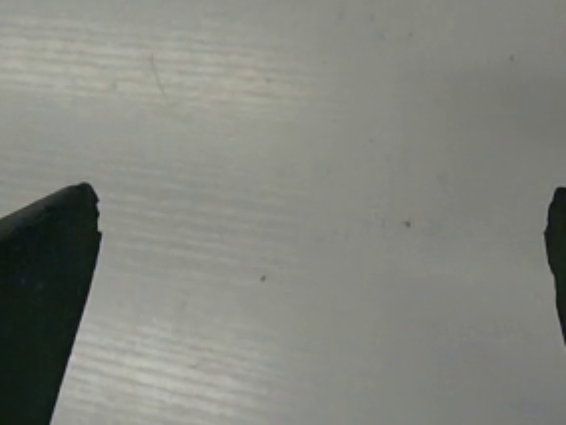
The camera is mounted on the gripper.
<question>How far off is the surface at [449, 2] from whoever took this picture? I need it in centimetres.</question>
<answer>The camera is 28.7 cm from the surface at [449, 2].</answer>
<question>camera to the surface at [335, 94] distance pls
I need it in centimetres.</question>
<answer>Looks like 29.8 cm.</answer>
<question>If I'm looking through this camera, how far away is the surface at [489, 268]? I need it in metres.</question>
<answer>The camera is 0.286 m from the surface at [489, 268].</answer>
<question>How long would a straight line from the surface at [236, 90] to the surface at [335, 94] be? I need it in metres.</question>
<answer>Roughly 0.040 m.</answer>
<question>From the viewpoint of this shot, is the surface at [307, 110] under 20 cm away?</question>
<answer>No.</answer>
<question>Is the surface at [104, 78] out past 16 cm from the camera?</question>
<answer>Yes.</answer>
